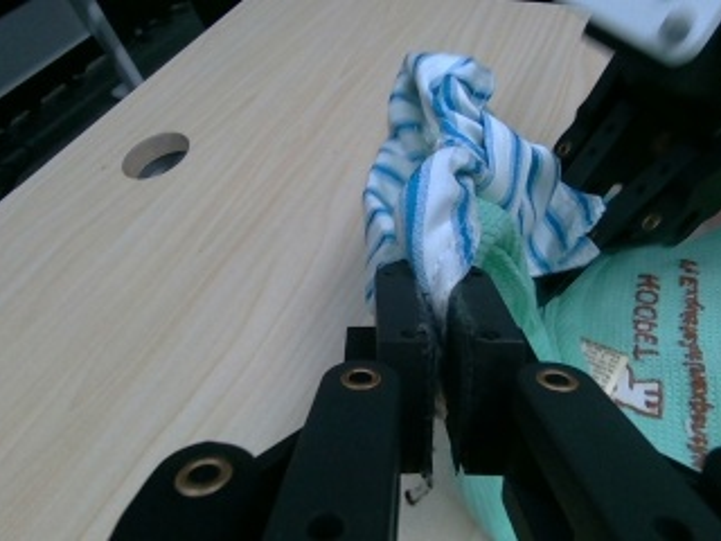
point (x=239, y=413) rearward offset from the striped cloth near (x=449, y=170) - 118 mm
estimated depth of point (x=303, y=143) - 331 mm
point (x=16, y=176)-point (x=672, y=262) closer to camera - Point (x=672, y=262)
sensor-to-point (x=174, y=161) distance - 357 mm
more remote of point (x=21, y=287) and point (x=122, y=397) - Point (x=21, y=287)
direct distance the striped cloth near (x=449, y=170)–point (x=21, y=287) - 296 mm
